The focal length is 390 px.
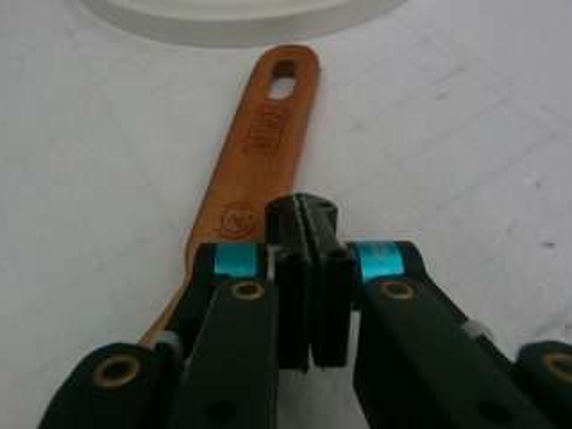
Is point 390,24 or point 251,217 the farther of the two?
point 390,24

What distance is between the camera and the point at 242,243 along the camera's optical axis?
8.1 cm

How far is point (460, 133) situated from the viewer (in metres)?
0.129

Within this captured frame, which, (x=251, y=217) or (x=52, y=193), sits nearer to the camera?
(x=251, y=217)

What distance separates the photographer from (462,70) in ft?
0.470

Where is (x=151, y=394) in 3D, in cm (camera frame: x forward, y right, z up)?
(4.7, -1.7, -2.3)

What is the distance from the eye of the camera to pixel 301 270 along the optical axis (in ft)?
0.231

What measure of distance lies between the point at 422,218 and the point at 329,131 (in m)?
0.042

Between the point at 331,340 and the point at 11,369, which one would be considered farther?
the point at 11,369

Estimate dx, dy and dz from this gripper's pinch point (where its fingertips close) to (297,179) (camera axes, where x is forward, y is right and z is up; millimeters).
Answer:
(10, 3, 17)

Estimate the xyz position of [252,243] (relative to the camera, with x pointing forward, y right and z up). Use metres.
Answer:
(0.081, -0.007, -0.006)

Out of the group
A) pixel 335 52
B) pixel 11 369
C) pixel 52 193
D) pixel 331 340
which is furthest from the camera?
pixel 335 52

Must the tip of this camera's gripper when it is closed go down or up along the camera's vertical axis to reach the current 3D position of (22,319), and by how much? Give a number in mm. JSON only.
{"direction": "down", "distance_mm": 23}

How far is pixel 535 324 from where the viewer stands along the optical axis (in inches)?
3.89

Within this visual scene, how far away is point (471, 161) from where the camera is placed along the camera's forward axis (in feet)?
0.404

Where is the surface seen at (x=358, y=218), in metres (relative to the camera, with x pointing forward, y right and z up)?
(0.115, 0.021, -0.001)

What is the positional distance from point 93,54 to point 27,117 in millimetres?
39

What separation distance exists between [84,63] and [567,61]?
0.183 meters

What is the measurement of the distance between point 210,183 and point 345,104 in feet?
0.184

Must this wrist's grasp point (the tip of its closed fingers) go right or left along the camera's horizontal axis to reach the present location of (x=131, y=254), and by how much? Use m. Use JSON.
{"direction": "left", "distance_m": 0.046}

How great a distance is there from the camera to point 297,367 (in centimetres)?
7.4

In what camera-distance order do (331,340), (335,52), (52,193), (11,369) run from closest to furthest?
(331,340), (11,369), (52,193), (335,52)

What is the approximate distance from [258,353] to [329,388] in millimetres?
49

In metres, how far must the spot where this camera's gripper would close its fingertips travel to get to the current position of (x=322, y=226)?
0.032

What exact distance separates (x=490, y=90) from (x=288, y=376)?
11.6 centimetres

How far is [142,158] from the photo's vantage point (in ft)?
0.424

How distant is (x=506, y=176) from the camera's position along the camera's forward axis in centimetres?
12.0
